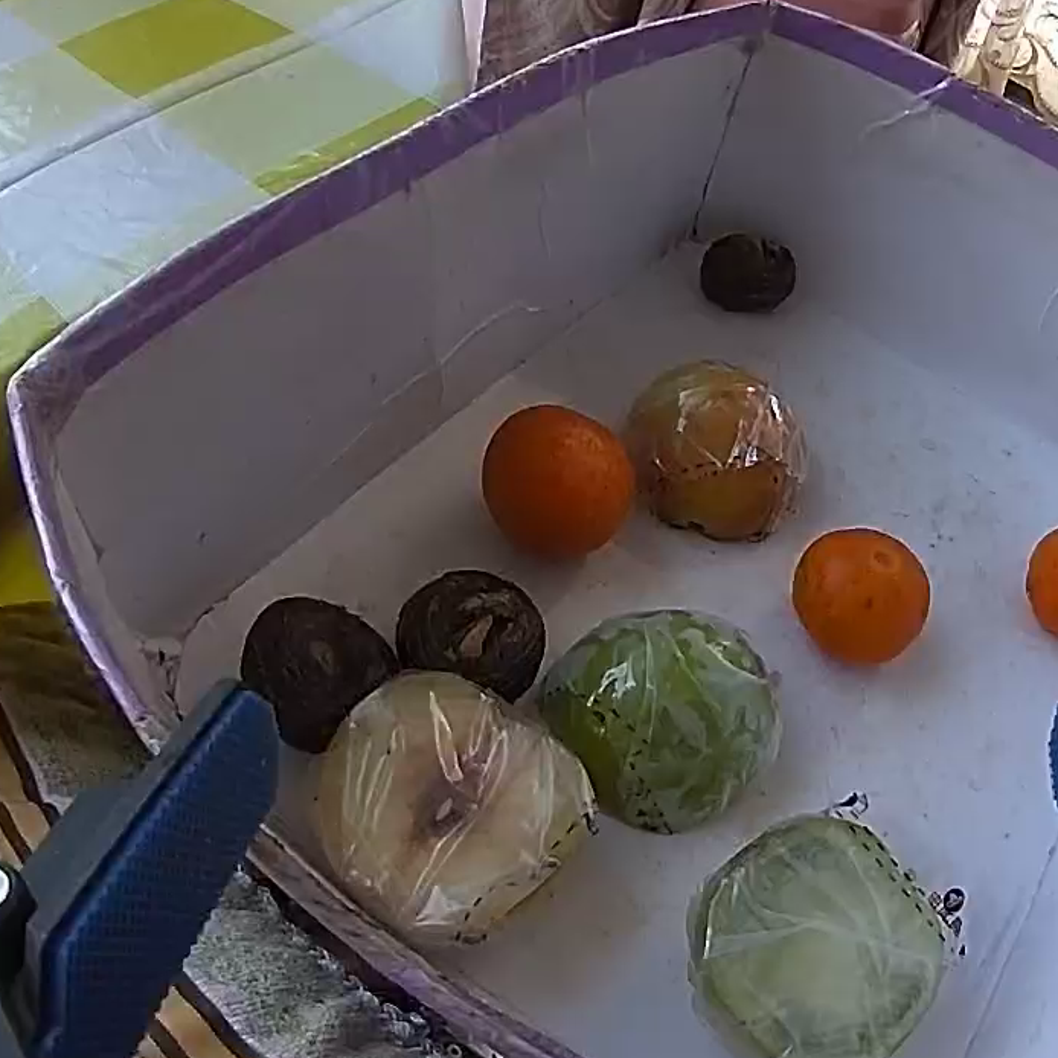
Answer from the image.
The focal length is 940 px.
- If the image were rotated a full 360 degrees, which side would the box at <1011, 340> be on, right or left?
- Right.
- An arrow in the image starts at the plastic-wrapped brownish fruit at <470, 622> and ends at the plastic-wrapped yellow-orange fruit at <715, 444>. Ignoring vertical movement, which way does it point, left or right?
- Right.
